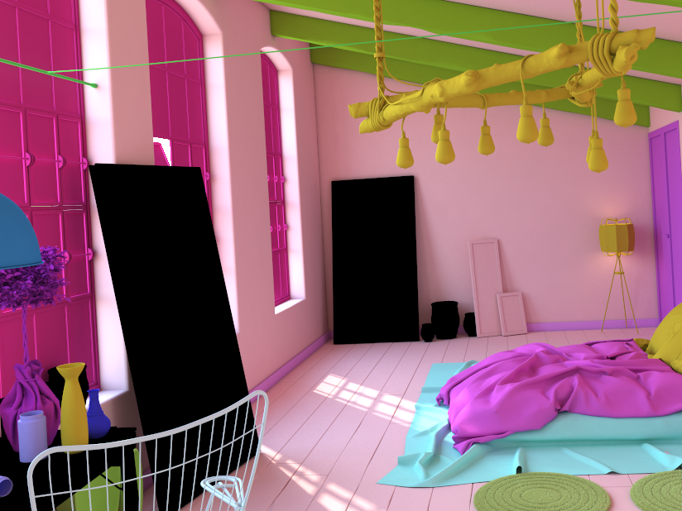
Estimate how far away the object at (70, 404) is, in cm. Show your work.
Edges: (70, 363), (75, 445)
Actual span ≈ 36.5 cm
Apparent span = √((75 - 70)² + (445 - 363)²) = 82 px
Focal length ≈ 730 px
Distance from the camera = focal length · actual span / apparent span = 730 · 36.5 / 82 = 324.9 cm
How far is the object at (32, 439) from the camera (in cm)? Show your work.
Edges: (26, 411), (29, 463)
Actual span ≈ 22.7 cm
Apparent span = √((29 - 26)² + (463 - 411)²) = 52 px
Distance from the camera = focal length · actual span / apparent span = 730 · 22.7 / 52 = 318.7 cm
